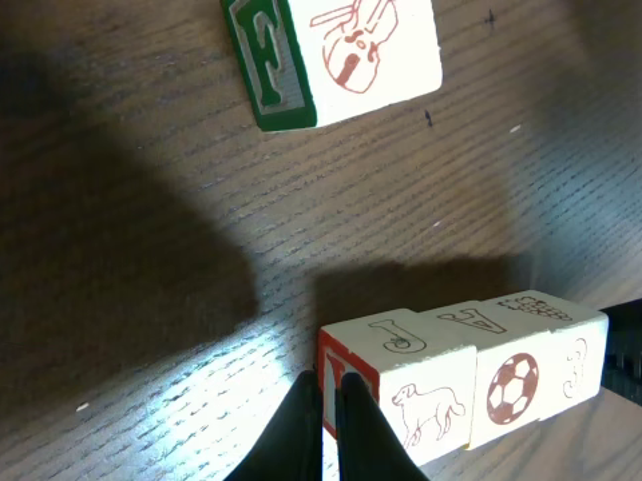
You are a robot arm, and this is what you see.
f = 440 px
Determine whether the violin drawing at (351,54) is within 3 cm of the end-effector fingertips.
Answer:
No
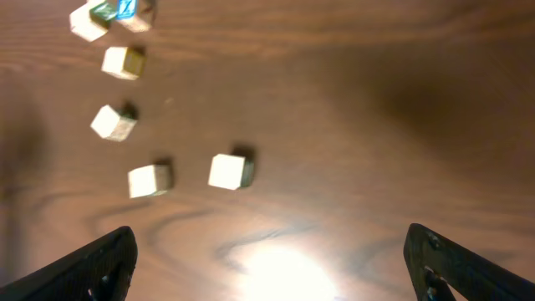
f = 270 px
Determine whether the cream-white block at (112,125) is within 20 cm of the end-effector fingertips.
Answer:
No
